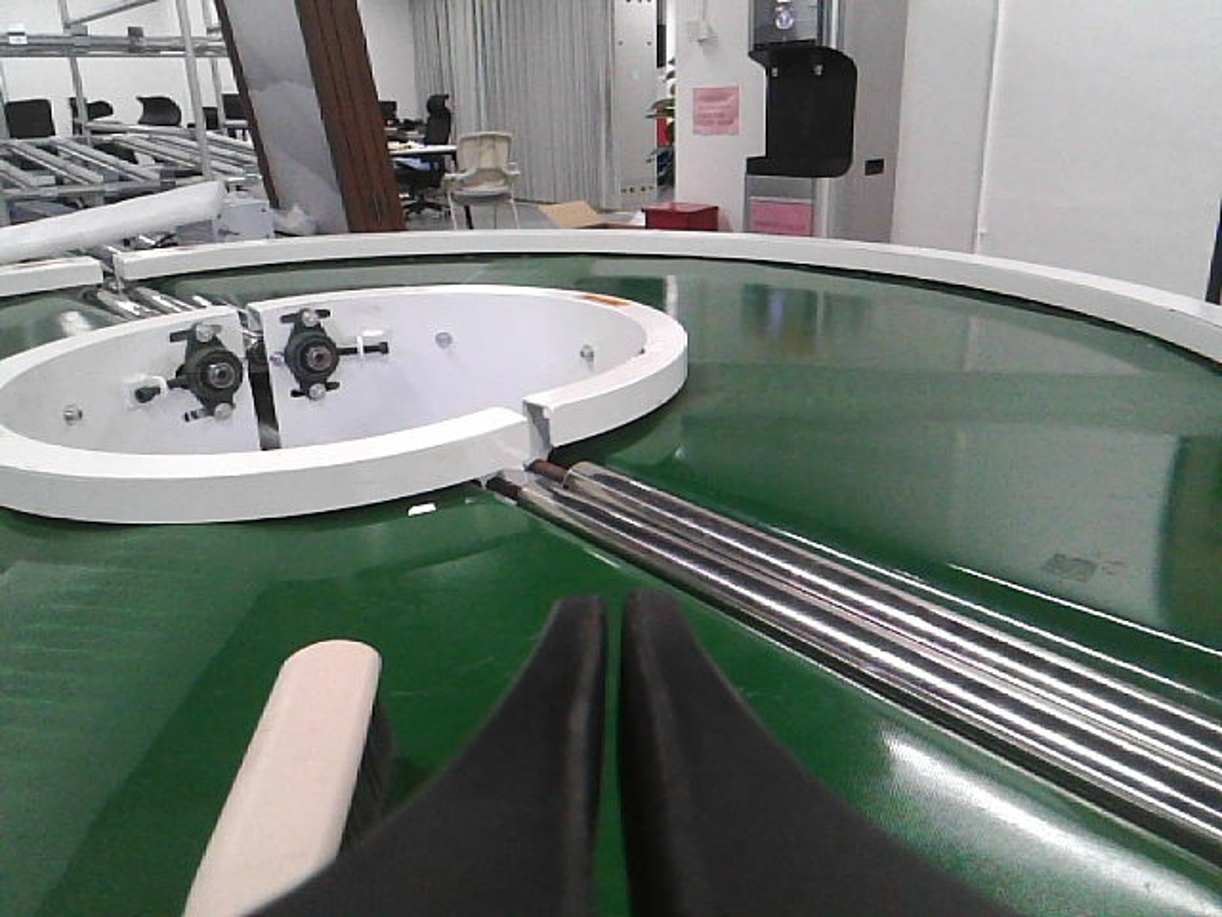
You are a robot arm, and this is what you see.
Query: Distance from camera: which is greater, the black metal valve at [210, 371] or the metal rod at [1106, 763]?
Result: the black metal valve
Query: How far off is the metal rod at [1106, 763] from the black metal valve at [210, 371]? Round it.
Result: 91 centimetres
